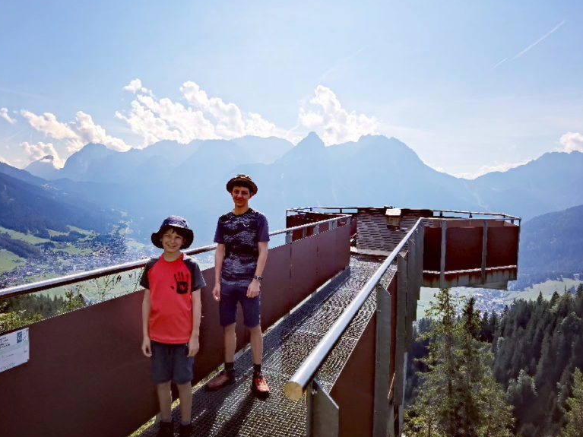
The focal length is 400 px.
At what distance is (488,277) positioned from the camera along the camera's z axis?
1303 centimetres

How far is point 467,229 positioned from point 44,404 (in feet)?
39.8

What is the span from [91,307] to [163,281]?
541mm

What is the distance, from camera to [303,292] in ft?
23.0

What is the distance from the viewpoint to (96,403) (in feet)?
10.1

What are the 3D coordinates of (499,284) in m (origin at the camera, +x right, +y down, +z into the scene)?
(6.98, 2.24, 13.68)

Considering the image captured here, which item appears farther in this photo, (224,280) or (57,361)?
(224,280)

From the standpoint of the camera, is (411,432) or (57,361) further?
(411,432)

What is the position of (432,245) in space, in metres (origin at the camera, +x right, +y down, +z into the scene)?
(4.42, 0.88, 12.70)

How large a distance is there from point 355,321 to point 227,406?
2256 mm

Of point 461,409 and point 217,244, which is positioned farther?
point 461,409

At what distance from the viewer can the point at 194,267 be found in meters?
3.30

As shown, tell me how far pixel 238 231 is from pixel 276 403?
1733 mm

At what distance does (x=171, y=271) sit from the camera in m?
3.21

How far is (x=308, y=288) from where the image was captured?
7236 mm

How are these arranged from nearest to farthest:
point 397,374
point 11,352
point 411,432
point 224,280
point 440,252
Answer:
point 11,352
point 224,280
point 397,374
point 440,252
point 411,432

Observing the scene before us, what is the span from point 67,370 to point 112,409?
0.64m

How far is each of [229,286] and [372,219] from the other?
1429cm

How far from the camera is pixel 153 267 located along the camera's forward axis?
128 inches

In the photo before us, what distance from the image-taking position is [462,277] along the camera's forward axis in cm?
1264

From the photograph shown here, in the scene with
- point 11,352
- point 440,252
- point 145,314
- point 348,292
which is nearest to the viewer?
point 11,352

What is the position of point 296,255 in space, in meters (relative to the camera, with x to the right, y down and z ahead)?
(0.07, 0.61, 6.46)

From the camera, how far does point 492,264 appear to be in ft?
43.1
